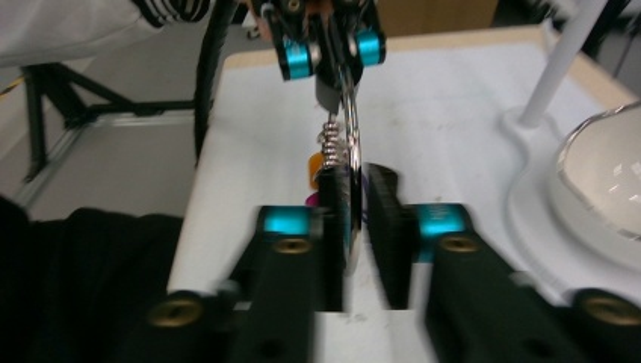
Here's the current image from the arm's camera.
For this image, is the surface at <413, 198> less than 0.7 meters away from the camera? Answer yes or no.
yes

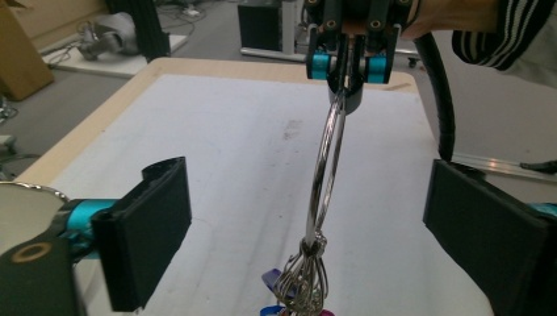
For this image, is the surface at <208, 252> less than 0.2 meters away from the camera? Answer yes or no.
no

